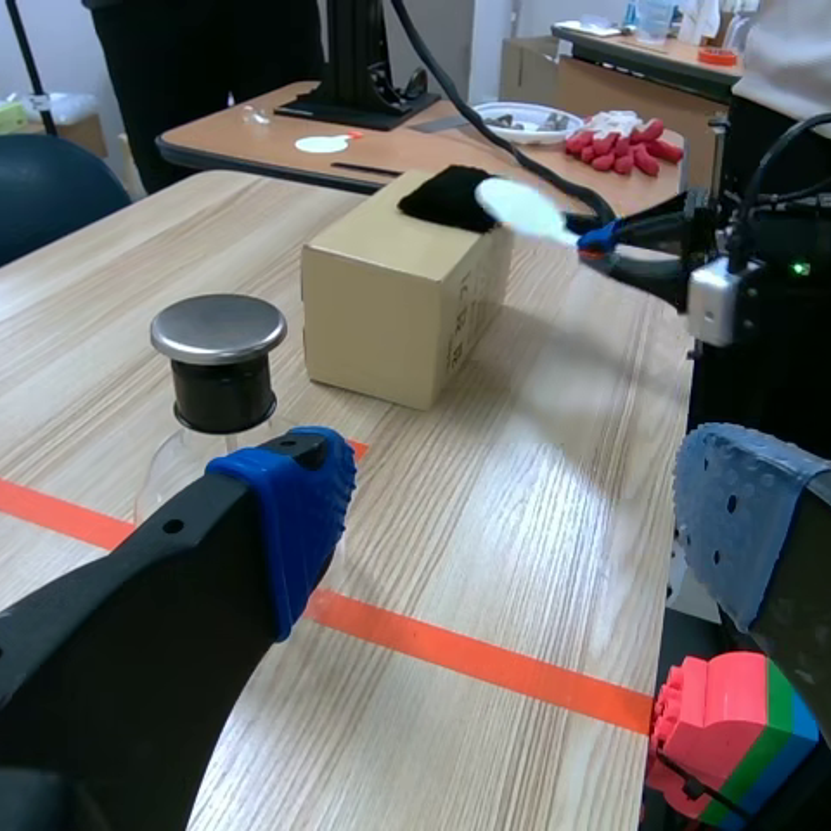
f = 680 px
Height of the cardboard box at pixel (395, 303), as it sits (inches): 4
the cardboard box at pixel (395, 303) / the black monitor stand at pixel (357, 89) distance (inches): 30
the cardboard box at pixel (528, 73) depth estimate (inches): 97
